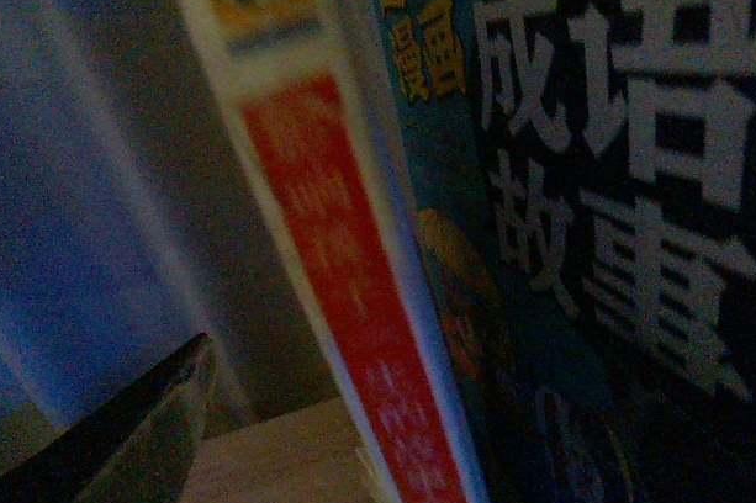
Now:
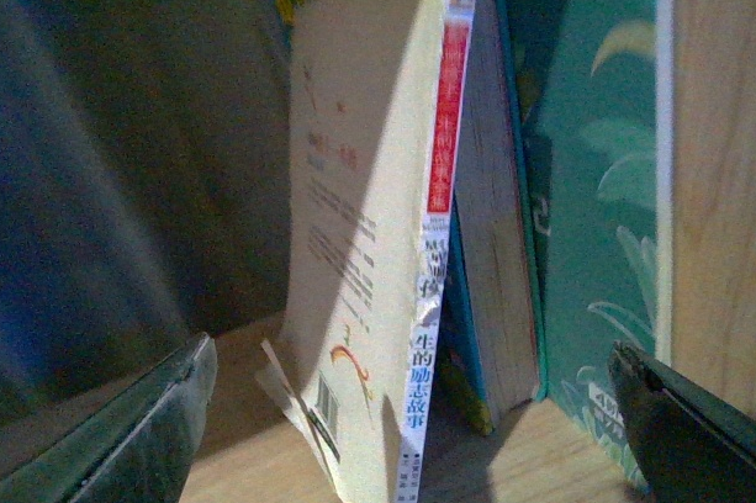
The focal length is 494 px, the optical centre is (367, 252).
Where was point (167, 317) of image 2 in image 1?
hidden
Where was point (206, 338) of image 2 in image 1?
on the gripper
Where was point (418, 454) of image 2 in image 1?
out of view
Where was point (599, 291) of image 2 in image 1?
out of view
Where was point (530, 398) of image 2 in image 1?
out of view
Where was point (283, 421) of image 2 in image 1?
out of view
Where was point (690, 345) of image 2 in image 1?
out of view
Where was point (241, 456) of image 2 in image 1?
out of view
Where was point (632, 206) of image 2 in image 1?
out of view
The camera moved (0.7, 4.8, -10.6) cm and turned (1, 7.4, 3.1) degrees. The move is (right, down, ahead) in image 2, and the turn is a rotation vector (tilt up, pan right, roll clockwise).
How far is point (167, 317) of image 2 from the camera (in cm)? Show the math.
Match in image 1: hidden, so can't triangulate
Depth by eye ≈ 47.9 cm
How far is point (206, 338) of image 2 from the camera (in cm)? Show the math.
Match in image 1: it moves with the camera, so can't triangulate
Depth by eye ≈ 9.8 cm
